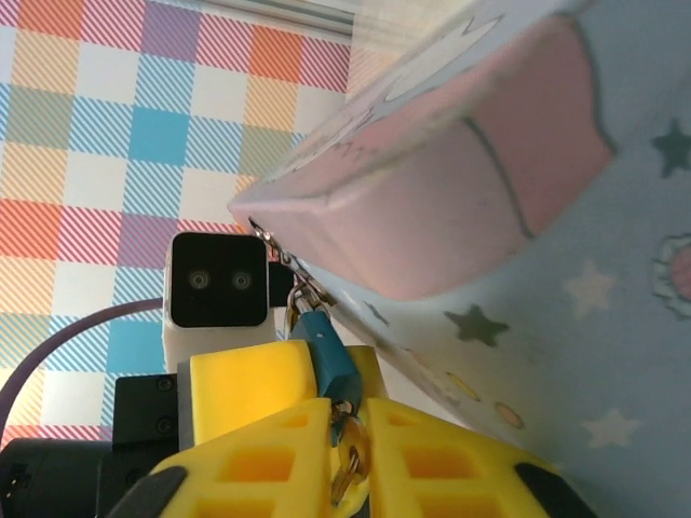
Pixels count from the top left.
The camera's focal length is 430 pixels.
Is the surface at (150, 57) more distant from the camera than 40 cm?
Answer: Yes.
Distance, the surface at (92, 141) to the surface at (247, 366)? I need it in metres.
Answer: It's about 0.715 m.
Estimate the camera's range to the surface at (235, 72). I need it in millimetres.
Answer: It's about 726 mm away.
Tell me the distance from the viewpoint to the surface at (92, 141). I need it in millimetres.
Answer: It's roughly 673 mm from the lens.
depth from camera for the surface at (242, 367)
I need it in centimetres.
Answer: Roughly 10.4 cm.
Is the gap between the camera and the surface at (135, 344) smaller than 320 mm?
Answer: No.
